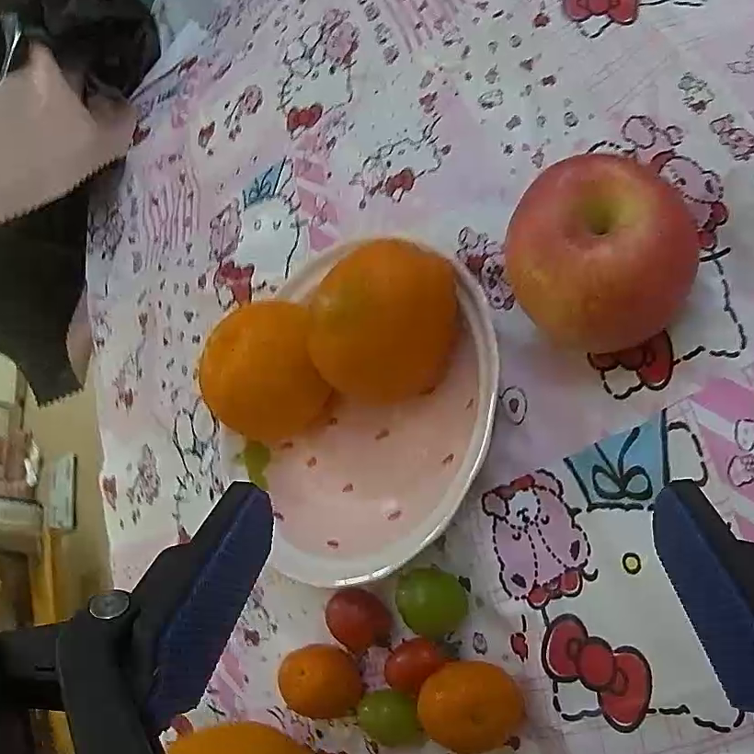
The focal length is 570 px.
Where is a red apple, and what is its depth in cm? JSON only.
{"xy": [599, 242], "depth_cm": 20.8}
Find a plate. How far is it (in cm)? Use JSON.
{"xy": [374, 483], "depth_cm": 30.0}
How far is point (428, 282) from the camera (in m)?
0.27
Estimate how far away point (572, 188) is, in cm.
22.0
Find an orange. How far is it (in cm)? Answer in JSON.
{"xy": [384, 309], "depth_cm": 25.4}
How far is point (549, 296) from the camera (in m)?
0.22
